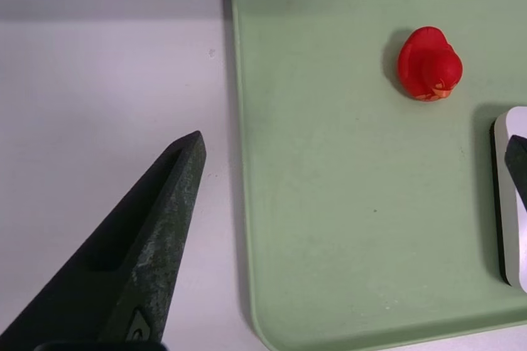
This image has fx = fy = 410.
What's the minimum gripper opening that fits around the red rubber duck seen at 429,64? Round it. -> 4 cm.
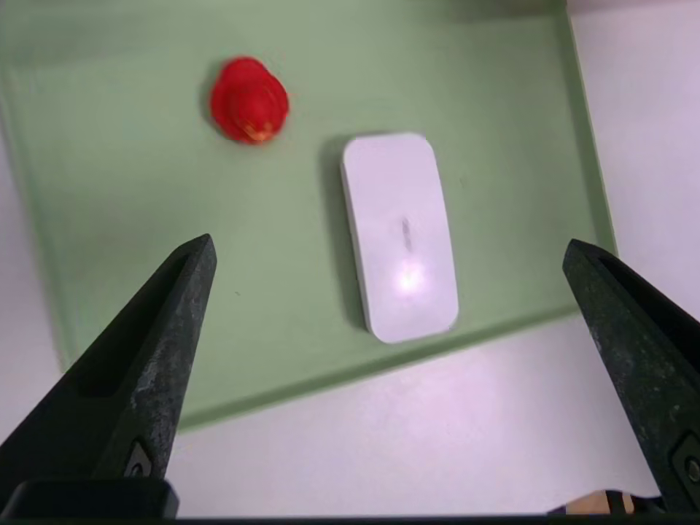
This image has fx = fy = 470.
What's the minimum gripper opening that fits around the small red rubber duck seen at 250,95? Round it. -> 5 cm.
